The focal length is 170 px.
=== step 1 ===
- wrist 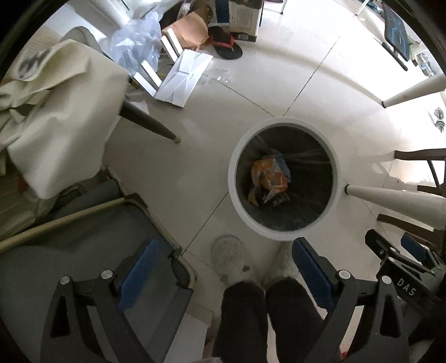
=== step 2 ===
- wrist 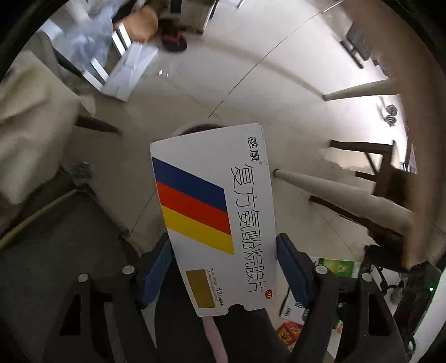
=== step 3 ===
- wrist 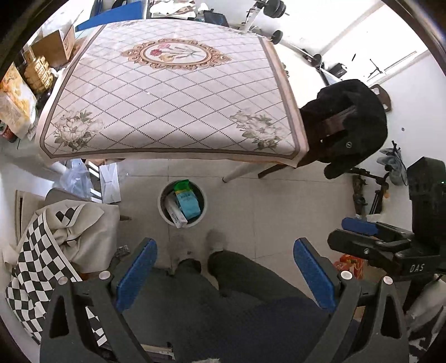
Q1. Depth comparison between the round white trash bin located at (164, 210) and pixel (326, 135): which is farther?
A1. Pixel (326, 135)

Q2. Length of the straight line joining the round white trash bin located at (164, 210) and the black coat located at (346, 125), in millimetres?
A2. 1205 mm

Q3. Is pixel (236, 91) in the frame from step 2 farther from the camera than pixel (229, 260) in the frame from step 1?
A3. Yes

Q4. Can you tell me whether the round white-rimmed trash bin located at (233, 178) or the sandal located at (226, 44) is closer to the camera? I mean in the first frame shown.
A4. The round white-rimmed trash bin

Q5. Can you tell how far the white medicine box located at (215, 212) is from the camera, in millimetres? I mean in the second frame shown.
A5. 102 mm

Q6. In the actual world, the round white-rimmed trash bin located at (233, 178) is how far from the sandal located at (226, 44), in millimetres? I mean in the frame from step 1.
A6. 596 mm

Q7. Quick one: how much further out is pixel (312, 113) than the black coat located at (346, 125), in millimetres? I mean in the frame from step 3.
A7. 183 mm

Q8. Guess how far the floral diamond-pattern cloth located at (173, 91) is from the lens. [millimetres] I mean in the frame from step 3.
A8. 416 mm

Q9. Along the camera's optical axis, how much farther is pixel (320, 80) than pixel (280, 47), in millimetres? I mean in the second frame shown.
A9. 103 mm

